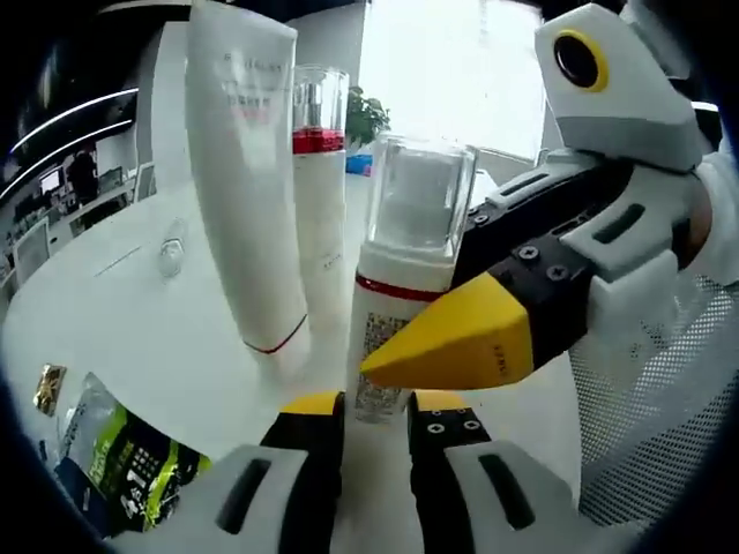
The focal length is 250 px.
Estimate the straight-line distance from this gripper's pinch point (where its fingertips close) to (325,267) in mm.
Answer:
65

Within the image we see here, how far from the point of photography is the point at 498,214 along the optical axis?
0.09 m

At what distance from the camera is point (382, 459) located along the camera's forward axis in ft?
0.31

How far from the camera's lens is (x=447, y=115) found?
6.006 feet

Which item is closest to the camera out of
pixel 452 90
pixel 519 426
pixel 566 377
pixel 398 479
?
pixel 398 479

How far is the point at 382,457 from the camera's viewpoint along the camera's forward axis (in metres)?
0.10

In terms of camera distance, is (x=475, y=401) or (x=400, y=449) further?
(x=475, y=401)

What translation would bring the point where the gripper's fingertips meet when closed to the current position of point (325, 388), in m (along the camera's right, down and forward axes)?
(-0.026, 0.015, 0.005)

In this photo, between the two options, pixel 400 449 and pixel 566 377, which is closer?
pixel 400 449

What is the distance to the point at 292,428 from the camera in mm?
69

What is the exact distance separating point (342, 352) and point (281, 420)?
0.08 meters

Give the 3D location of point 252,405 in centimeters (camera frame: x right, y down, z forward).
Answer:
(-6.9, 7.3, 11.2)

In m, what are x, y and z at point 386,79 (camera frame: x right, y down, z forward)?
(0.122, -1.931, 1.813)

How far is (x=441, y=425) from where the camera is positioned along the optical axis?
0.237ft

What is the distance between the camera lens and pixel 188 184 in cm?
67.7

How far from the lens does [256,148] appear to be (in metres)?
0.07

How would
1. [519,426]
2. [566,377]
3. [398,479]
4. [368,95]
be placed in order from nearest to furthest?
[398,479], [519,426], [566,377], [368,95]

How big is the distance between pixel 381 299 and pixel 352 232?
26.0cm

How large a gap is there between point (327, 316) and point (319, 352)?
2.7cm

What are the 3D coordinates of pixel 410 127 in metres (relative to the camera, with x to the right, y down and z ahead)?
(0.352, -1.427, 2.015)

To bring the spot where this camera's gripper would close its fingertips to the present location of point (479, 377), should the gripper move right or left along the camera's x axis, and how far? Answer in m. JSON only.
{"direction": "right", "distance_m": 0.029}

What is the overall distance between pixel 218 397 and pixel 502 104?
2.52 metres

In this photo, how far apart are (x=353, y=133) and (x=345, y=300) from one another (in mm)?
757

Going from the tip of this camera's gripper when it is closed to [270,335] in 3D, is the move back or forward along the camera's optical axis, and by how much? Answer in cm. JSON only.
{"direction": "back", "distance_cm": 1.9}

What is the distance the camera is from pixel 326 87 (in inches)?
3.94

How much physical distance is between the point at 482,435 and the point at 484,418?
6.7 cm

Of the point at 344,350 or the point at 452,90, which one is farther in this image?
the point at 452,90
